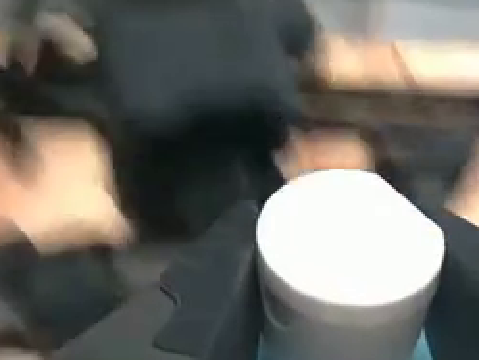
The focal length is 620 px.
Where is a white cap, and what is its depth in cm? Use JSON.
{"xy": [347, 239], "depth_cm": 8.9}
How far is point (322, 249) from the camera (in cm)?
8.8
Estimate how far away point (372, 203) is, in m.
0.096
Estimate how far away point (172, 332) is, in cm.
6.4
